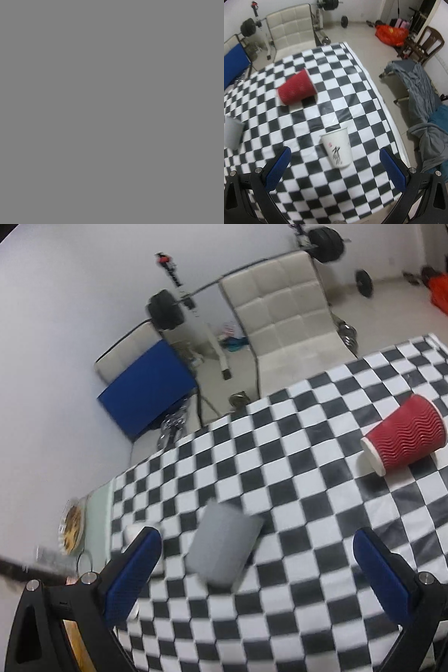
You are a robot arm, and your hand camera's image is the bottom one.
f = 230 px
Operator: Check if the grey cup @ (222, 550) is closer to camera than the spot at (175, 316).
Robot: Yes
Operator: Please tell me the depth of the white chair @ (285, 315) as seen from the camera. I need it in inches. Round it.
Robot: Approx. 35 inches
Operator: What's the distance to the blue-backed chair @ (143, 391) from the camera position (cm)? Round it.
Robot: Approx. 109 centimetres
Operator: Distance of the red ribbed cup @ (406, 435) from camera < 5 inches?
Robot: No
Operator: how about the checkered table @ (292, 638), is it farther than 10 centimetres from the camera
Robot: Yes
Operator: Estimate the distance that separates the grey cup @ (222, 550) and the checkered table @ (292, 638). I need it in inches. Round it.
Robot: Approx. 7 inches
